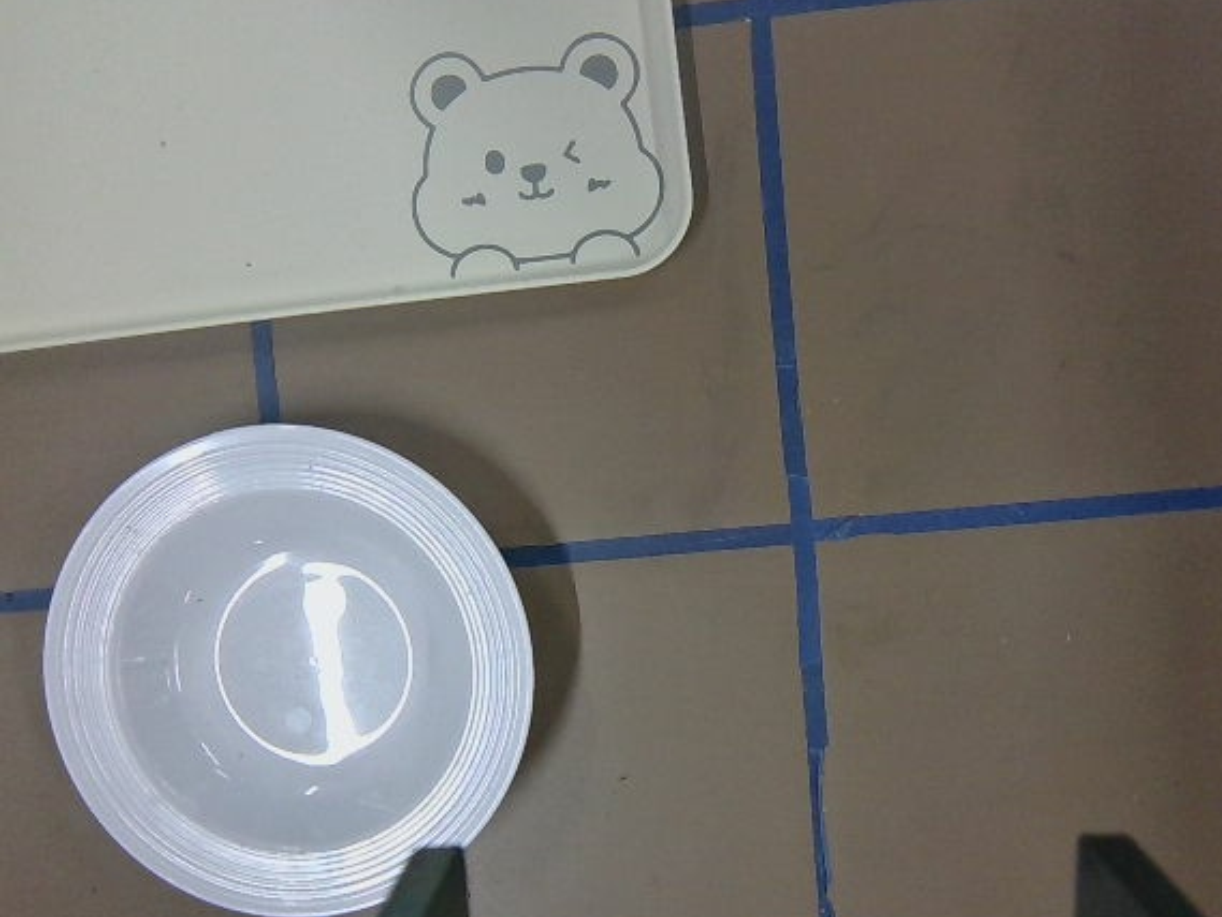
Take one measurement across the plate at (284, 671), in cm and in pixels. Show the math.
True span ≈ 22.4 cm
Opposite edges: (86, 802), (486, 535)
Apparent span = √((486 - 86)² + (802 - 535)²) = 481 px
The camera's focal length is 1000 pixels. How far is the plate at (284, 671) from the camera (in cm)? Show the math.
Depth = focal length × true span / apparent span = 1000 × 22.4 / 481 = 46.6 cm
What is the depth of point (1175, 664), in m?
0.466
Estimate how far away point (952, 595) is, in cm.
46.8
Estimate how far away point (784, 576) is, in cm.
47.0
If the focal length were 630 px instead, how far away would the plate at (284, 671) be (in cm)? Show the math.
Depth = focal length × true span / apparent span = 630 × 22.4 / 481 = 29.3 cm
